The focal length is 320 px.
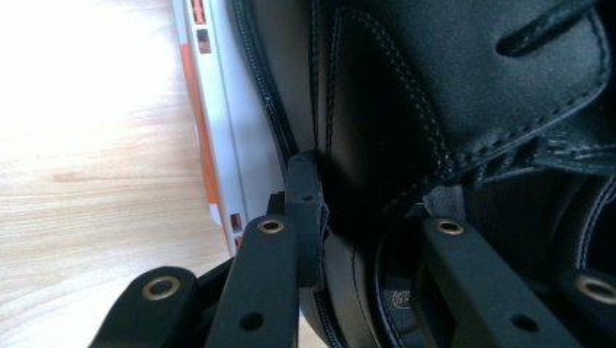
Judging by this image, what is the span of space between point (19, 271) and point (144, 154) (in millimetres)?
142

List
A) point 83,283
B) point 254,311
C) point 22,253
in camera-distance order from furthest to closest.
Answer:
point 83,283
point 22,253
point 254,311

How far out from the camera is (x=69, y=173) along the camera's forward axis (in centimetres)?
26.7

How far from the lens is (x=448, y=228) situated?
0.079 m

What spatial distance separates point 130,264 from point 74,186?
8.7 cm

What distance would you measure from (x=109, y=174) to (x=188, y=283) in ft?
0.874

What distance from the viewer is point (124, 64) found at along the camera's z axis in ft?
0.877

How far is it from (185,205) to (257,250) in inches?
10.37

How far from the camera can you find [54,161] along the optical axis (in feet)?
0.861

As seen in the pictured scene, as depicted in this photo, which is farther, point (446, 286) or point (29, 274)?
point (29, 274)

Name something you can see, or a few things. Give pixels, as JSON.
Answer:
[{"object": "leather", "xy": [378, 109]}]

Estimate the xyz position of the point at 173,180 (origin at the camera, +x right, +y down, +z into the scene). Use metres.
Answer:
(-0.128, 0.006, 0.300)

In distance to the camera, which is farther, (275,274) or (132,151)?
(132,151)

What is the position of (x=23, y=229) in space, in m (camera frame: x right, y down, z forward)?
(-0.239, 0.047, 0.263)

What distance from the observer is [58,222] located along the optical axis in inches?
10.67

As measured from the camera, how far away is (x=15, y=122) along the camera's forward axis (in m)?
0.250

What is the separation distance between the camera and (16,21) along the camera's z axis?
240mm

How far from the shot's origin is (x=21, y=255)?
0.266 m
